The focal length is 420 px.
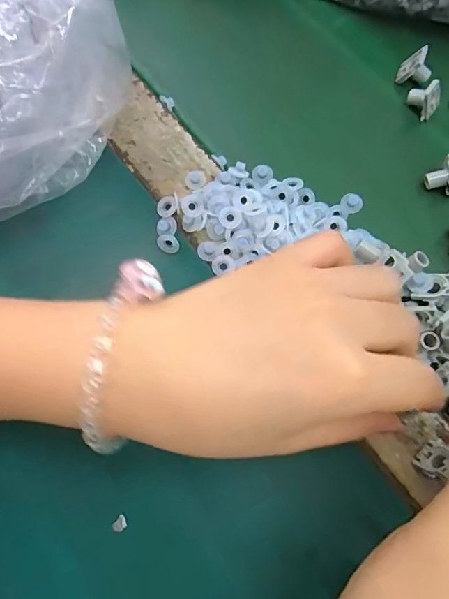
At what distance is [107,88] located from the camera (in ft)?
0.777

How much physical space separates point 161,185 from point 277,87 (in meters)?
0.146

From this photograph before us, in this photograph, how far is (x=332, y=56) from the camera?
12.52 inches

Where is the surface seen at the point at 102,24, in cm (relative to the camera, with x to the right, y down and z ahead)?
(-6.5, -14.6, 22.2)

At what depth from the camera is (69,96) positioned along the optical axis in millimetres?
220

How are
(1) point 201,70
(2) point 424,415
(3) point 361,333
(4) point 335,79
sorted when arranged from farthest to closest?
(1) point 201,70, (4) point 335,79, (2) point 424,415, (3) point 361,333

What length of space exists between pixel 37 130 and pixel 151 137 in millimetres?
80

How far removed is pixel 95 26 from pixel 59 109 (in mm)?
47

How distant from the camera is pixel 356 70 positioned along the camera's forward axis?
312 mm

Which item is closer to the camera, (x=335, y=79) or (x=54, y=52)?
(x=54, y=52)

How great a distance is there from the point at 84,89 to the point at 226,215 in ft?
0.334

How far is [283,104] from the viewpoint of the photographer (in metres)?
0.336

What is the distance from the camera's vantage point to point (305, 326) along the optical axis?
14.4cm

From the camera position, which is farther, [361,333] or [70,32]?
[70,32]

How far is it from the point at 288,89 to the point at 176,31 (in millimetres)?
108

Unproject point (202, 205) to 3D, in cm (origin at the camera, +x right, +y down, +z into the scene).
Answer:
(-1.3, -5.6, 25.2)

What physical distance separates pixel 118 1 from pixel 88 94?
0.175 metres

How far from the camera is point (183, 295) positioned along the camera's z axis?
0.557 ft

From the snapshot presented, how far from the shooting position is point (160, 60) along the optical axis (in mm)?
353

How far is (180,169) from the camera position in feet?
0.882

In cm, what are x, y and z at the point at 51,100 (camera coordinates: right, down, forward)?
(-8.8, -10.1, 21.3)

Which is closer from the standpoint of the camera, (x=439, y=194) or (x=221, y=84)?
(x=439, y=194)

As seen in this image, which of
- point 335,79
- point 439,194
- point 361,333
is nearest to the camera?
point 361,333
